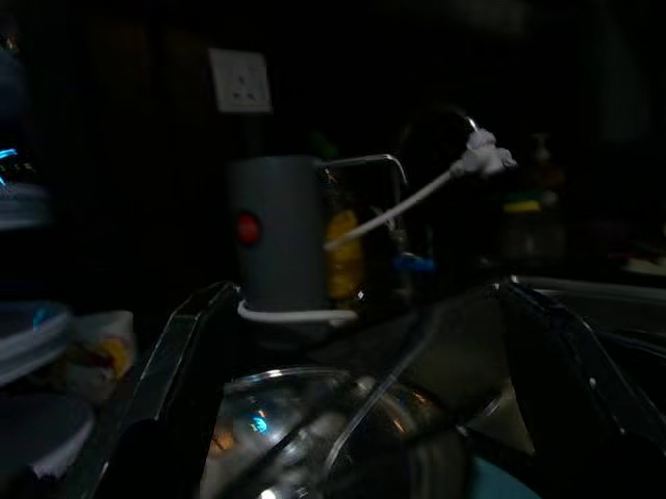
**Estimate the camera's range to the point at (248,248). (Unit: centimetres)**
53.9

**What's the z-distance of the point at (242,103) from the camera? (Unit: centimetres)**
62.3

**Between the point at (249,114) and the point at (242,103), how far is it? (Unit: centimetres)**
1.8

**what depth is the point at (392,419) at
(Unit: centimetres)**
23.6

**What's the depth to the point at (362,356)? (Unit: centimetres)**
58.2

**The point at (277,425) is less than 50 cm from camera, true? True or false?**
True.

